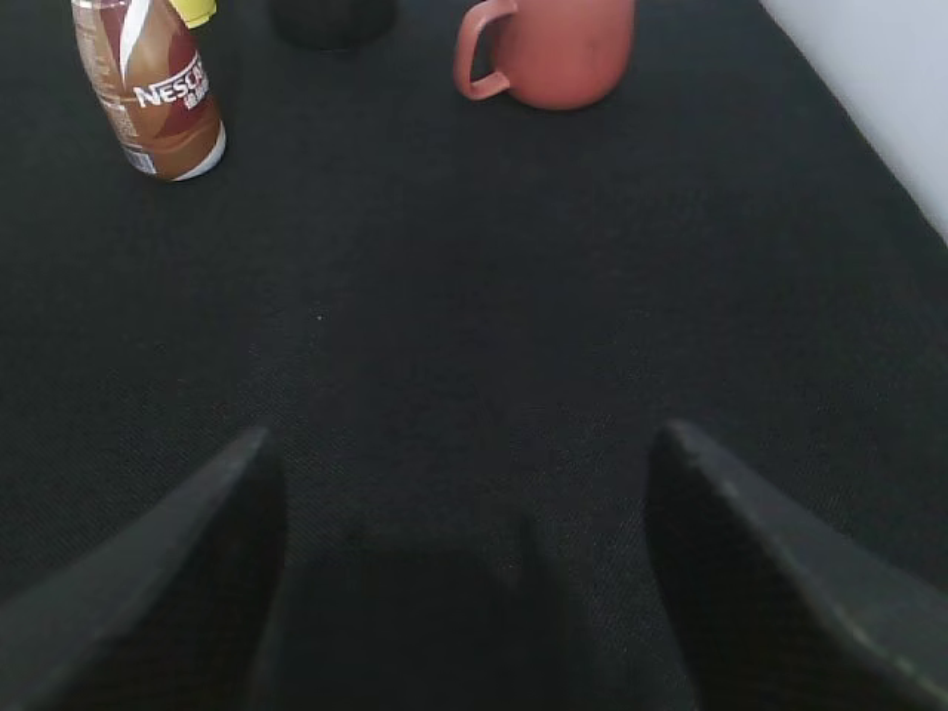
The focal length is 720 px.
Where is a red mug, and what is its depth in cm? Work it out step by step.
Location: (556, 49)
Edge pixels: (455, 54), (630, 54)
Size in the image = 630 − 455 = 175 px
True size ≈ 9.5 cm
Distance from the camera = focal length × true size / size in the image = 720 × 9.5 / 175 = 39.1 cm
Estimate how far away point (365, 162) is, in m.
0.373
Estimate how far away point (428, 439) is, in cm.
27.5
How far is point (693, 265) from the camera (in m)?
0.328
